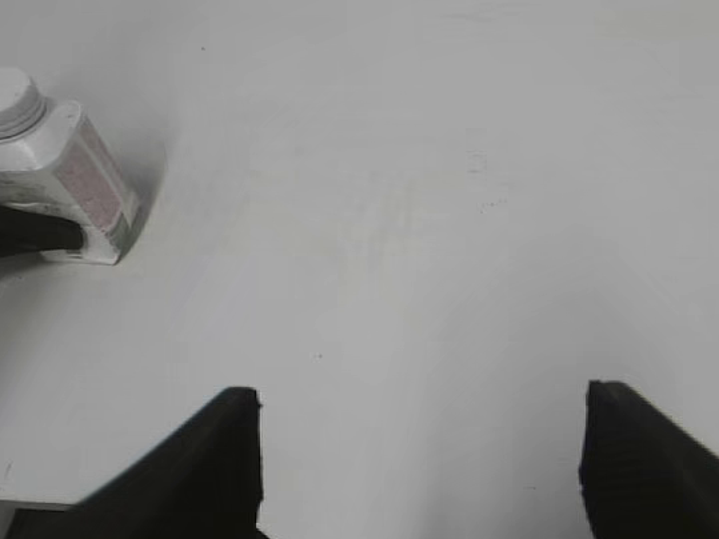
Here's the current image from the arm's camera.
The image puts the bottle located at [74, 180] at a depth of thirty-nine centimetres.
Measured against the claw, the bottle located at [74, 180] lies left.
